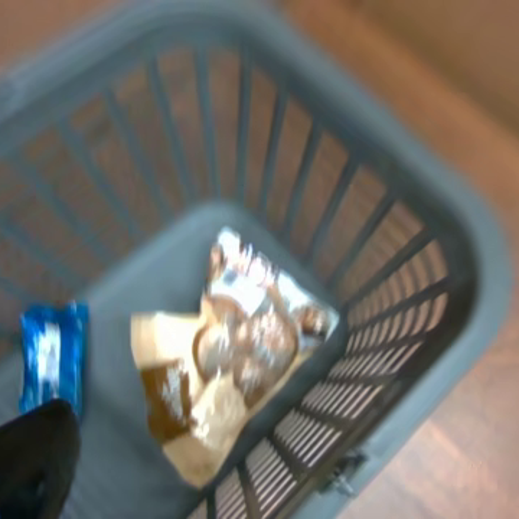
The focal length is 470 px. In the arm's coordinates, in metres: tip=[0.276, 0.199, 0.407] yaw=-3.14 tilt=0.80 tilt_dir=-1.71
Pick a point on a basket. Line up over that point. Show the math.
Basket: at (179, 127)
Spot straight below the gripper: (254, 420)
Error right in the image ≈ -0.076 m
Error up in the image ≈ 0.221 m
Image right, in the arm's axes = (cos(yaw), sin(yaw)) = (cos(-3.14), sin(-3.14)) = (-1.000, -0.002)
Image up, in the arm's axes = (-sin(yaw), cos(yaw)) = (0.002, -1.000)
Move = error right · image right + error up · image up = -0.076 · (-1.000, -0.002) + 0.221 · (0.002, -1.000) = (0.076, -0.221) m
Target = tip + move = (0.276, 0.199) + (0.076, -0.221) = (0.352, -0.022) m
Length of the move = √(0.076² + (-0.221)²) = 0.234 m
Lined up before moving (within 0.02 m)? 0.234 ≥ 0.02, so no
